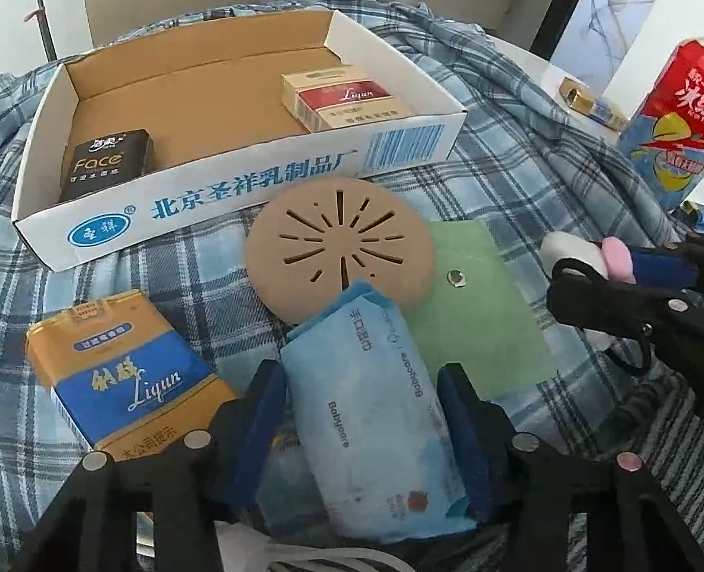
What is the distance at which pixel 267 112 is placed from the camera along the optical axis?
0.221 m

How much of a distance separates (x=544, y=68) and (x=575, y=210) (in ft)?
1.069

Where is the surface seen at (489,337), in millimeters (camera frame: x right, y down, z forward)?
(61, 23, 154)

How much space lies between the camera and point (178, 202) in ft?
0.482

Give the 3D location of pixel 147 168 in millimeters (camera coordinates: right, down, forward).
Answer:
(-109, -61, 165)

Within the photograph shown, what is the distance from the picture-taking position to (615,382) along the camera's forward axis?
0.512 ft

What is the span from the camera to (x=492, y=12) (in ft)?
4.322

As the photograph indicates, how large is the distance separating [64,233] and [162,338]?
0.234 feet

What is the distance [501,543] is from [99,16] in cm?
121.6

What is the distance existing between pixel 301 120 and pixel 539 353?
0.624 feet

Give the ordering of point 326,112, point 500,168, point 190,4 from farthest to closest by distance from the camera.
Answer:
point 190,4 → point 500,168 → point 326,112

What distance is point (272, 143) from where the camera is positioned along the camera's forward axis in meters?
0.146

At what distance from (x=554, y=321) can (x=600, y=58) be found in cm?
191.9

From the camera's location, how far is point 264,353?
14.2 centimetres

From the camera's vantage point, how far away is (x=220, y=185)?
15.2cm

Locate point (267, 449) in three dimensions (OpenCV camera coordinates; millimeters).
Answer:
(-23, 45, 91)

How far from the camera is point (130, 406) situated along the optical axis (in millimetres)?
93

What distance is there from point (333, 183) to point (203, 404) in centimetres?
11.5

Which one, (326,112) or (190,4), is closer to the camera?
(326,112)

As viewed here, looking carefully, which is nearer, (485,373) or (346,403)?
(346,403)

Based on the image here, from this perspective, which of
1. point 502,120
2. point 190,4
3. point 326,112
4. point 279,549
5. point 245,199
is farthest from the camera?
point 190,4

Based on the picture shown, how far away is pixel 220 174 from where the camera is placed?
146 millimetres

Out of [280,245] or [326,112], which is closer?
[280,245]
